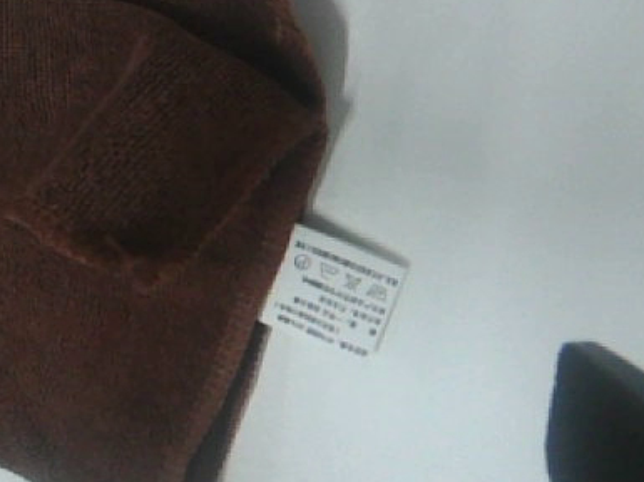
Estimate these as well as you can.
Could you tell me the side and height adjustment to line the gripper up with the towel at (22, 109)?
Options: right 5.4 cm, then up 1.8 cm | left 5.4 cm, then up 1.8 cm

left 5.4 cm, then up 1.8 cm

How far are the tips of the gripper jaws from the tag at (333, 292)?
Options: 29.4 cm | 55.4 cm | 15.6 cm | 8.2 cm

8.2 cm

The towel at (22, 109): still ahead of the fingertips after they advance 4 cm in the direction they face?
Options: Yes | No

Yes

